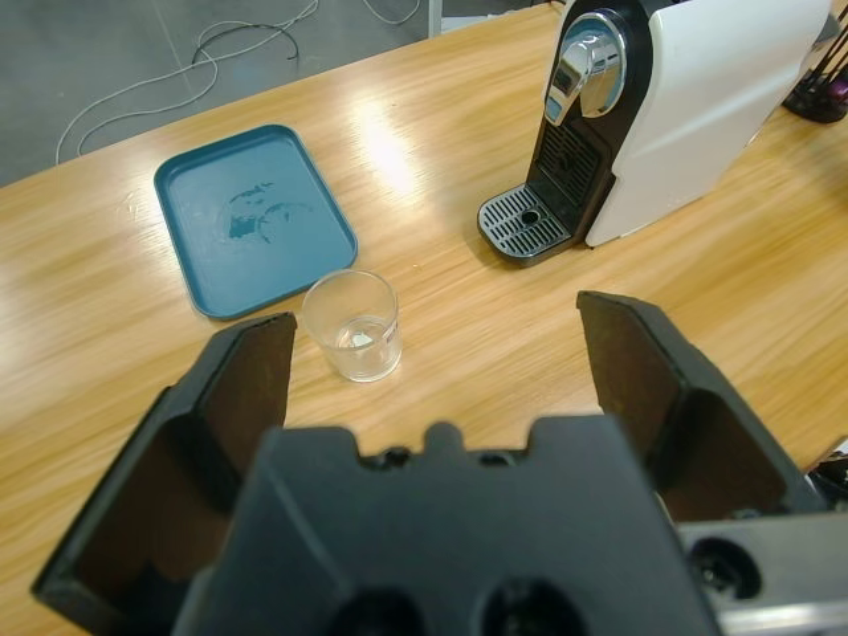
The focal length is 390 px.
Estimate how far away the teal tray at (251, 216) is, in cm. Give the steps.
Actual size ≈ 17.4 cm
Edge pixels: (175, 250), (327, 187)
Size in the image = √((327 − 175)² + (250 − 187)²) = 165 px
Depth = focal length × actual size ÷ size in the image = 390 × 17.4 ÷ 165 = 41.1 cm
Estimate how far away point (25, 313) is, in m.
0.388
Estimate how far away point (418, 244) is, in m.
0.424
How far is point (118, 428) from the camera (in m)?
0.342
